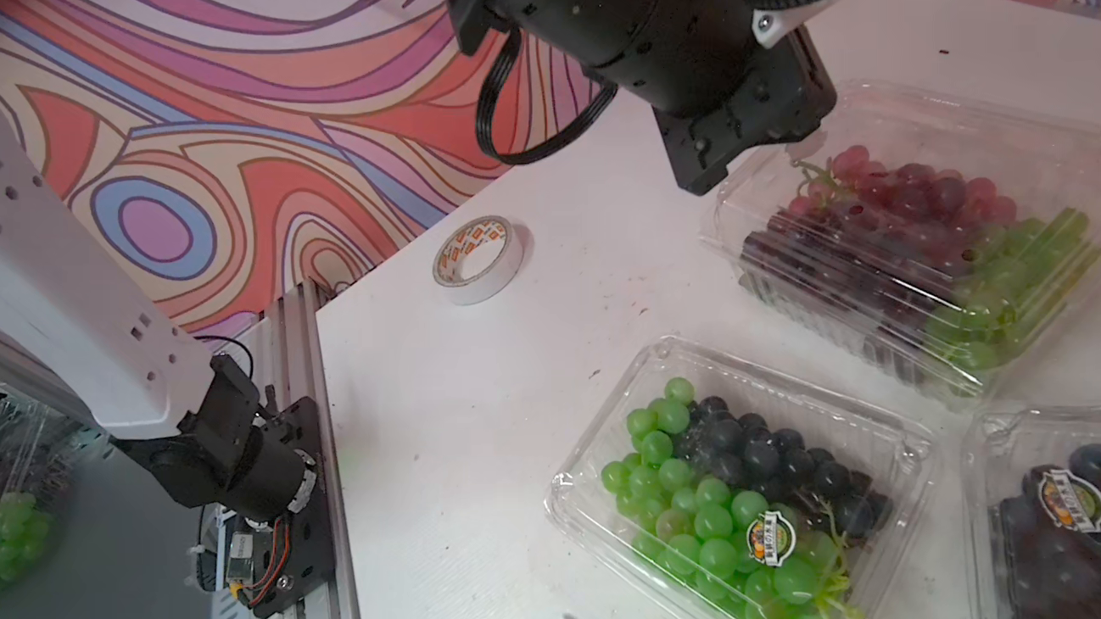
the tape roll span across	0.086 m.
